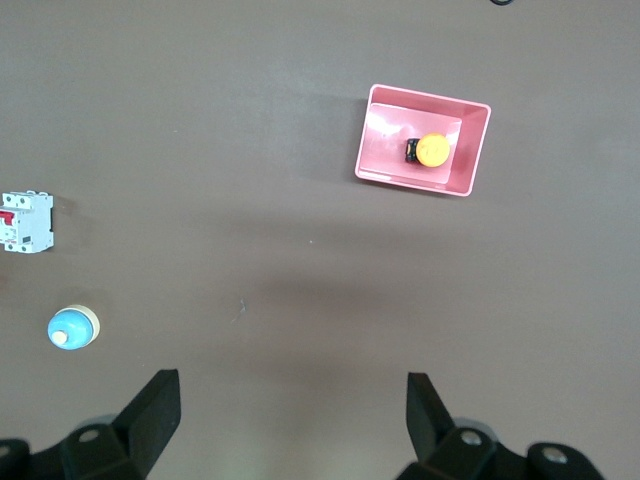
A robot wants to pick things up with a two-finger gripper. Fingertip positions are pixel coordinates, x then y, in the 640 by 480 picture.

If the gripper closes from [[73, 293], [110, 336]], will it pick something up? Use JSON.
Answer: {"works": false, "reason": "slips"}

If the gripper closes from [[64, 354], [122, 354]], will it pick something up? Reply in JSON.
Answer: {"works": false, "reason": "misses"}

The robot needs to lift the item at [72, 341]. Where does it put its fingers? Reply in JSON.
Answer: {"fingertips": [[59, 303], [96, 345]]}

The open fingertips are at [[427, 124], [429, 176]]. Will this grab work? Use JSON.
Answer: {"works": true}

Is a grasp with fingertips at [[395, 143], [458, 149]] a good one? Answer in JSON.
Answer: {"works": true}

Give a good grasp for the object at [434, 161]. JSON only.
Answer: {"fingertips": [[425, 127], [431, 173]]}

